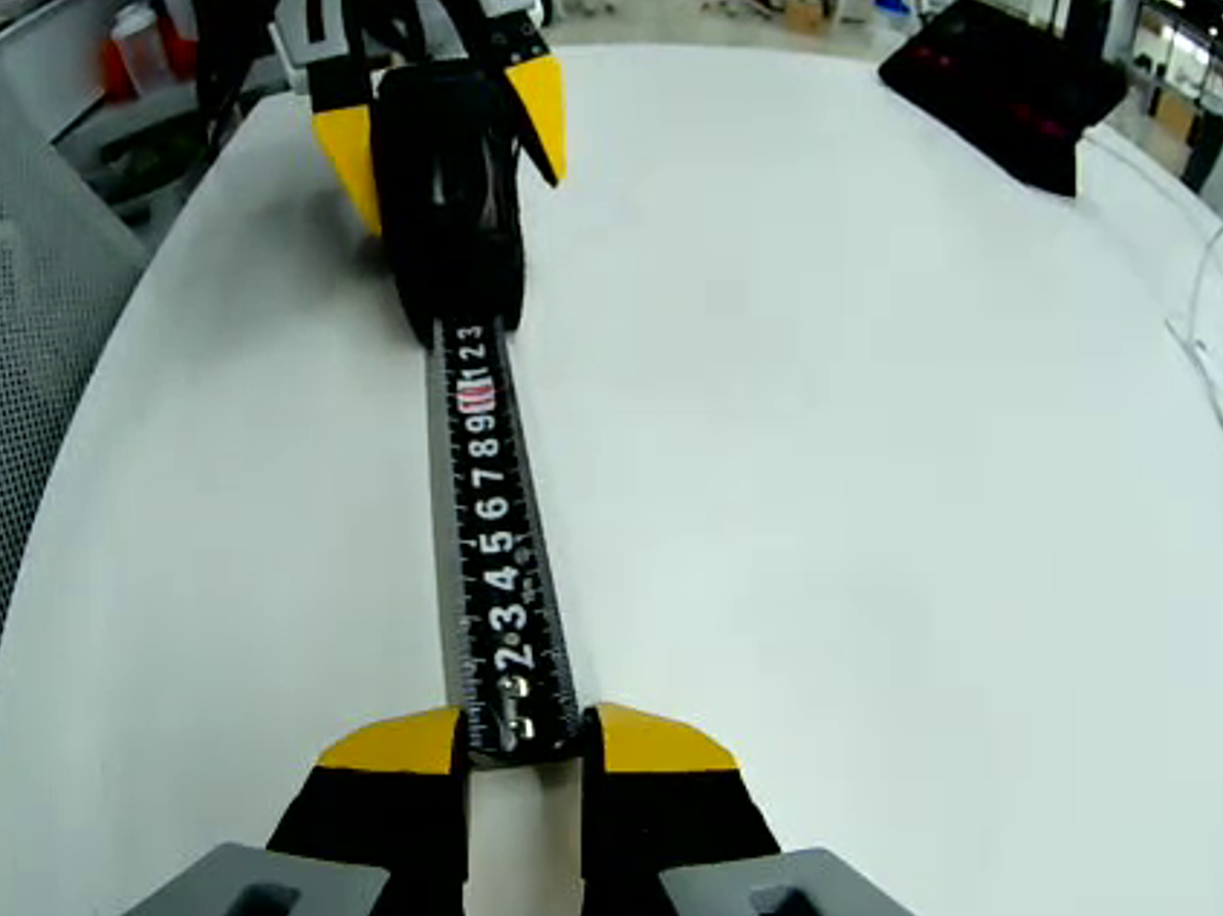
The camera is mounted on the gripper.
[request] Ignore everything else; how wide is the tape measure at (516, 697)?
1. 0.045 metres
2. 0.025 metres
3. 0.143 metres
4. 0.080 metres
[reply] 2
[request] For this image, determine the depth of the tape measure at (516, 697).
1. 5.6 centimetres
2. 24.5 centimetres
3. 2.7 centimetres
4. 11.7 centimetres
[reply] 4
